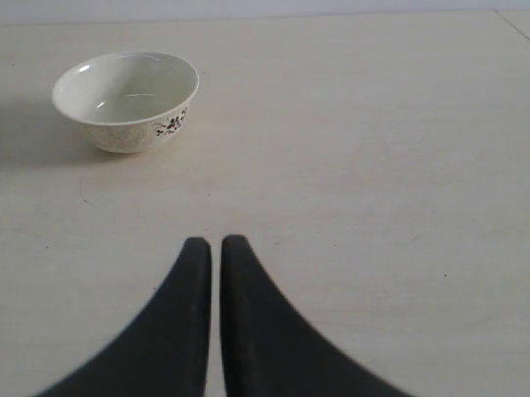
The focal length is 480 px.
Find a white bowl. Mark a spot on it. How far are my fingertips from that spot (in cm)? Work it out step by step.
Where the fingertips would meet: at (215, 270), depth ~ 12.0 cm
White bowl: at (127, 100), depth ~ 47.3 cm
Ahead = object depth - fingertip depth = 47.3 - 12.0 = 35.3 cm
Right of the fingertips ~ -8.8 cm
Down from the fingertips ~ -7.3 cm
Straight-line distance = sqrt(ahead**2 + right**2 + down**2) = sqrt(35.3**2 + (-8.8)**2 + (-7.3)**2) = 37.1 cm
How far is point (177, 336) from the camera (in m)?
0.074
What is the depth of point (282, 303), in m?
0.086
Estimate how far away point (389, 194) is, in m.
0.378
